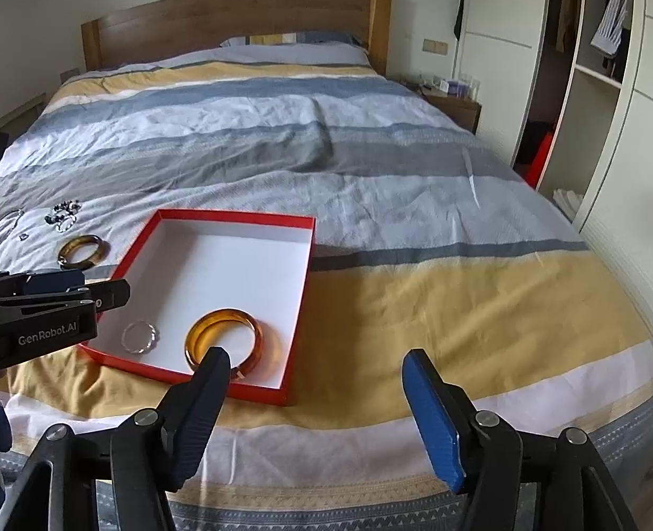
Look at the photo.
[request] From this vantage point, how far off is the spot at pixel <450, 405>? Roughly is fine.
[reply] I'd estimate 0.09 m.
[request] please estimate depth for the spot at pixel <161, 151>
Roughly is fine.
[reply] Its depth is about 0.60 m.
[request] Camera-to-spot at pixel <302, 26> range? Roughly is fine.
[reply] Its depth is about 1.46 m.
